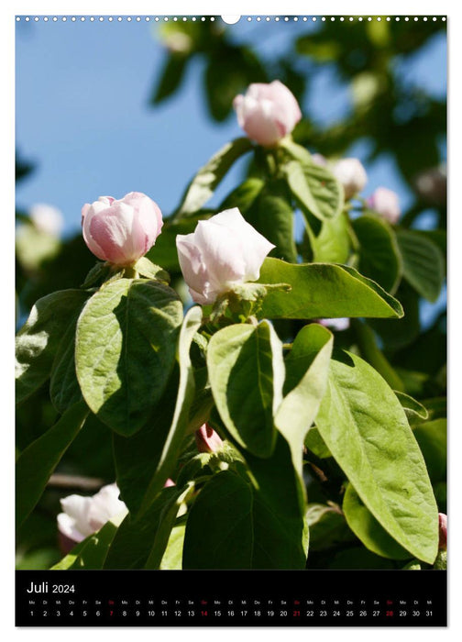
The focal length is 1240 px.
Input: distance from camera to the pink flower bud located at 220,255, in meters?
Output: 0.439 meters
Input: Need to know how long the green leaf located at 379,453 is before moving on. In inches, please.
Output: 3.1 inches
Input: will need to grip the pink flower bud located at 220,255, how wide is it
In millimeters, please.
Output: 31 millimeters
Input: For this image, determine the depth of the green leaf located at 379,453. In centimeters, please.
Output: 44.4 centimeters
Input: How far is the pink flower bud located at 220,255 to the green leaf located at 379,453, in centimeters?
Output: 9.1 centimeters
